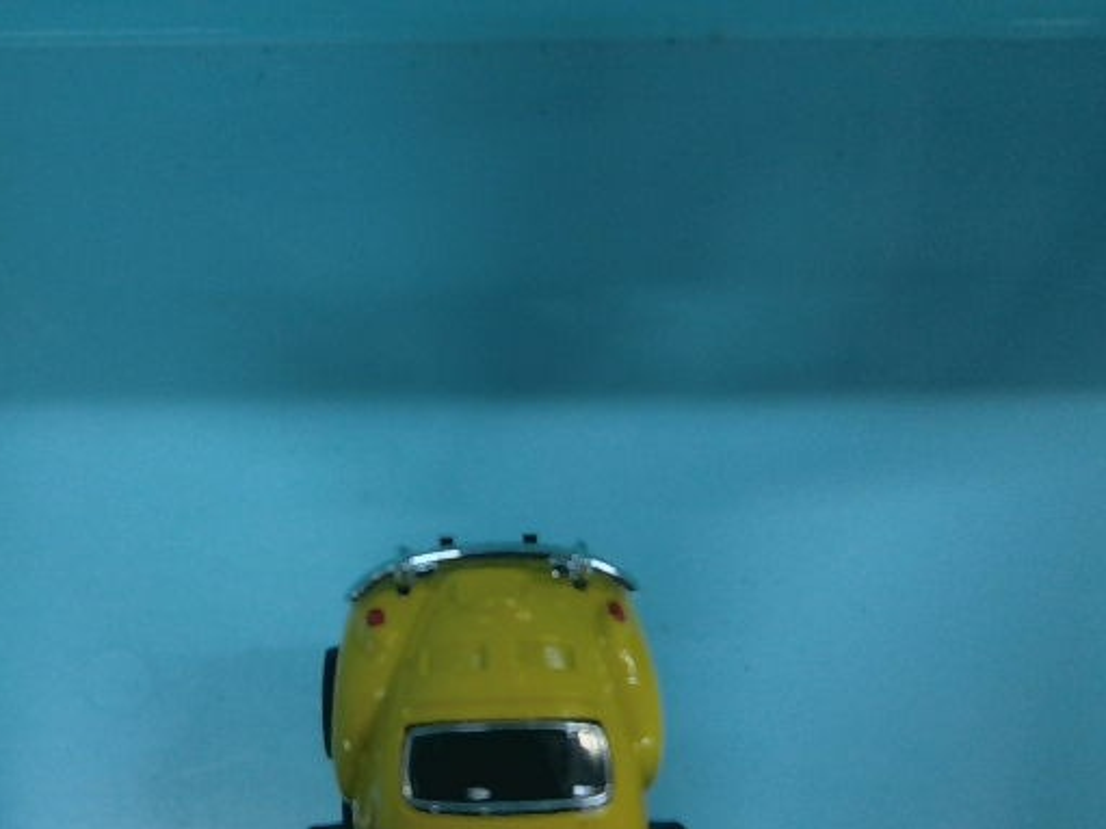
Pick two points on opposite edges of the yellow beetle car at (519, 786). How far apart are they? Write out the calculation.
True size ≈ 4.1 cm
Edges: (340, 786), (646, 786)
Size in pixels = 646 − 340 = 306 px
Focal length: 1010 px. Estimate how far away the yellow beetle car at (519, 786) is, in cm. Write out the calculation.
Distance = focal length × true size ÷ size in pixels = 1010 × 4.1 ÷ 306 = 13.5 cm
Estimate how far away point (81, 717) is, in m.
0.191
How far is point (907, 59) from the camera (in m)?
0.162
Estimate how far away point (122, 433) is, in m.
0.177
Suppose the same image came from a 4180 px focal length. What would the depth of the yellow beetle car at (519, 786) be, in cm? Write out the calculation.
Distance = focal length × true size ÷ size in pixels = 4180 × 4.1 ÷ 306 = 56.0 cm
